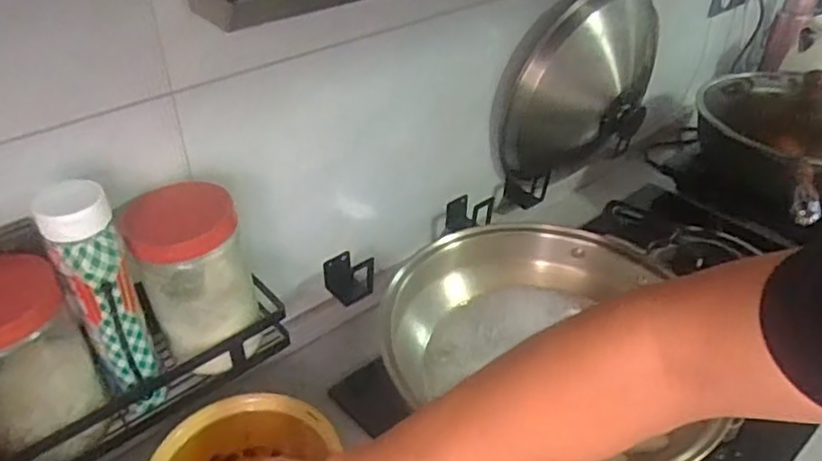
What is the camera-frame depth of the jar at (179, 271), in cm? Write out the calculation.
Opposite edges: (161, 186), (226, 339)
Physical size across the view ≈ 16.0 cm
Size in the image = sqrt((226 - 161)^2 + (339 - 186)^2) = 166 px
Focal length ≈ 650 px
Depth = focal length * physical size / size in the image = 650 * 16.0 / 166 = 62.7 cm
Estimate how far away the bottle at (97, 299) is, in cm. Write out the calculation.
Opposite edges: (58, 183), (138, 384)
Physical size across the view ≈ 18.8 cm
Size in the image = sqrt((138 - 58)^2 + (384 - 183)^2) = 216 px
Depth = focal length * physical size / size in the image = 650 * 18.8 / 216 = 56.6 cm
